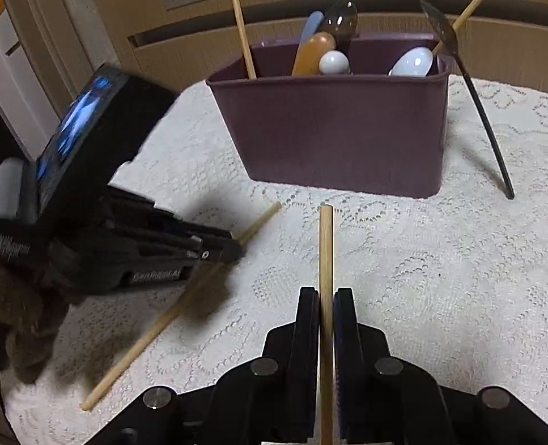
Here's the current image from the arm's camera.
I'd like to know the distance between the point at [386, 237] and the point at [204, 162]. Use centimeters. Leave out the unit.
22.0
Nearer to camera: the point at [215, 312], or the point at [472, 310]?
point at [472, 310]
I'm wondering how far the point at [67, 201] is from the point at [267, 314]. Use centimeters. Leave out the unit.
14.8
Find the distance between the point at [204, 162] and the camera. Use centimeters. Leave out the unit.
37.6
Measure how much further back the point at [155, 246] is relative to the point at [67, 201]. Use centimeters. Leave out the unit.
5.3
distance camera the point at [386, 237]
Use centimeters. Leave out the unit.
24.4
distance camera the point at [267, 314]
Use centimeters. Leave out the unit.
23.3
